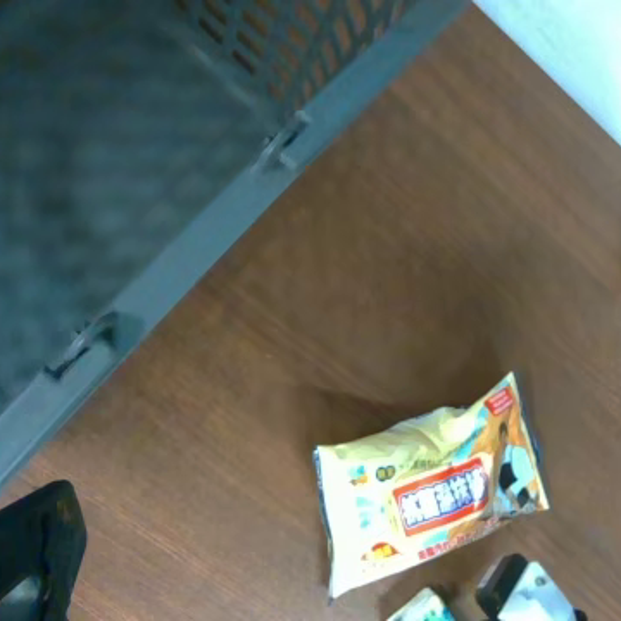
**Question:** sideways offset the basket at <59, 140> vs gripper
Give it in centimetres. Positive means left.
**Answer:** 23.4

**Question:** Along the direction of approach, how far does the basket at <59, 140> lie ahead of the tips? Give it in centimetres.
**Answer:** 37.1

